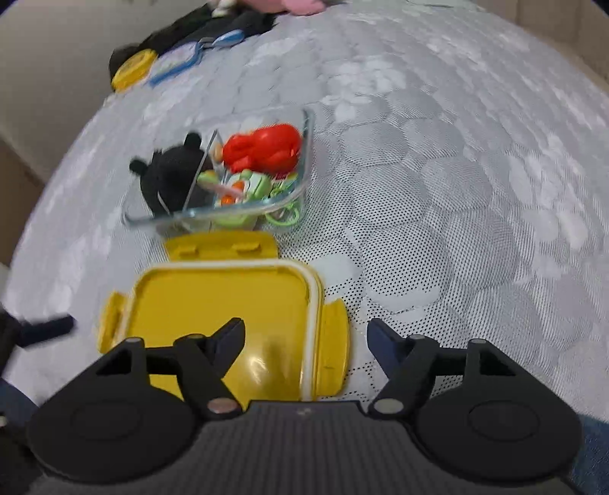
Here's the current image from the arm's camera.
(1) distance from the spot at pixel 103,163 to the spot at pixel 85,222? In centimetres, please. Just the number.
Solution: 15.6
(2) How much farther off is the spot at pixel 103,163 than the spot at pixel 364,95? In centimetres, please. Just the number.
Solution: 8.6
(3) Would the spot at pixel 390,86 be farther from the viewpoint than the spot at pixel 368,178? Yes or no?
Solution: Yes
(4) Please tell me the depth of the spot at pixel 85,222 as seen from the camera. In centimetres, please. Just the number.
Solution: 33.5
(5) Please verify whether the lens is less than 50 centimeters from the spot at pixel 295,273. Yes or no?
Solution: Yes
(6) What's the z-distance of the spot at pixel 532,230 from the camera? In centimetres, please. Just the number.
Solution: 19.4
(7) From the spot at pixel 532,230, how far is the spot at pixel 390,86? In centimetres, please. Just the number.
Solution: 26.8
